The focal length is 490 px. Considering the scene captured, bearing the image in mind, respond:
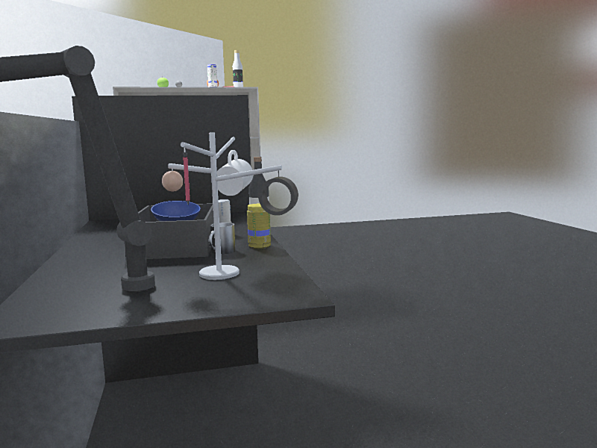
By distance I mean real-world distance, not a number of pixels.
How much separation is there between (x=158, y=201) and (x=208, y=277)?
1154mm

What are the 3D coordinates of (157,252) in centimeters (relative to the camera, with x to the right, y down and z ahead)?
(-45.1, 9.0, 158.1)

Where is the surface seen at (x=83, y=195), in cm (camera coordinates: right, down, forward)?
(-97.6, -13.1, 224.3)

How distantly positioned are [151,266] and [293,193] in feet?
1.745

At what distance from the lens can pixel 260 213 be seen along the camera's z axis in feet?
5.454

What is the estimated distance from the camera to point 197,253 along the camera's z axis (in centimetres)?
159.4

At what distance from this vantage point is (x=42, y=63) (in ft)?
3.456

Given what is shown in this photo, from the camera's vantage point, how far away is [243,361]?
8.611 feet

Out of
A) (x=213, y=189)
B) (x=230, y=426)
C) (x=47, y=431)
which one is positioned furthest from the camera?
(x=230, y=426)

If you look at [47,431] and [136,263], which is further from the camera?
[47,431]

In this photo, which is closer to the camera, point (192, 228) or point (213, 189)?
point (213, 189)

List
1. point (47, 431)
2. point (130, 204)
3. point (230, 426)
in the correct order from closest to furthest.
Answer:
point (130, 204) → point (47, 431) → point (230, 426)

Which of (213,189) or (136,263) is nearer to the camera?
(136,263)

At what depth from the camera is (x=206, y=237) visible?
158.7cm

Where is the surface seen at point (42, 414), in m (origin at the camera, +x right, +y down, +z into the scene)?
(-0.751, 0.558, 1.449)

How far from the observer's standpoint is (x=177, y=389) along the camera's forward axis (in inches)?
94.40

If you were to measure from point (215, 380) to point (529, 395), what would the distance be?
1.498 meters

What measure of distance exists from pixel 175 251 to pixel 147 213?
0.370 metres

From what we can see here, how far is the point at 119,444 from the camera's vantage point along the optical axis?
6.494 ft

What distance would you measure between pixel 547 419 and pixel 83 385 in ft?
6.341

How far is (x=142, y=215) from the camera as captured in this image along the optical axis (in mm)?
1795

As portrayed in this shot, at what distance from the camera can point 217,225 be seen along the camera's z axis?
1358mm

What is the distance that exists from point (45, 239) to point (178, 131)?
928 mm
